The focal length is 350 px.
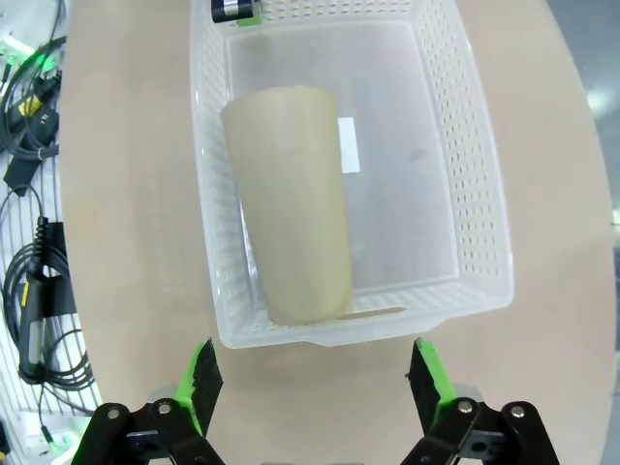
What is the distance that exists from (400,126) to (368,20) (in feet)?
0.389

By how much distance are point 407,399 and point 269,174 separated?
238 mm

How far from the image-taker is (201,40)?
0.229m

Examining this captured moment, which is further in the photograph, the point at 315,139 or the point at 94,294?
the point at 94,294

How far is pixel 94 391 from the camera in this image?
0.440 meters

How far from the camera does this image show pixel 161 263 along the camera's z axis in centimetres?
29.8

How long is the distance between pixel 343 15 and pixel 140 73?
20.8 centimetres

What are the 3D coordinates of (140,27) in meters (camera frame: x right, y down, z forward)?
(-0.183, -0.233, 0.295)

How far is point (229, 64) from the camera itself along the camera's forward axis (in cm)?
29.7

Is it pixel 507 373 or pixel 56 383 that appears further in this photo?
pixel 56 383

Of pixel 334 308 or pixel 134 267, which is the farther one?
pixel 134 267

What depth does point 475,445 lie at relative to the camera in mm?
86

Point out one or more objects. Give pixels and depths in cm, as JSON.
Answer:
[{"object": "tan cup", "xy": [292, 218], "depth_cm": 23.0}, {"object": "basket", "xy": [477, 199], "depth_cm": 25.8}]

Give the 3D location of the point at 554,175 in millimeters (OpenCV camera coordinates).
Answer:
(254, -73, 302)

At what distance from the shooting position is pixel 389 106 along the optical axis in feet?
0.981

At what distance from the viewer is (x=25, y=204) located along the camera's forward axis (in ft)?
1.421

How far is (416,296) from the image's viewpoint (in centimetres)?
27.8

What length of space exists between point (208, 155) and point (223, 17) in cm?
9.6
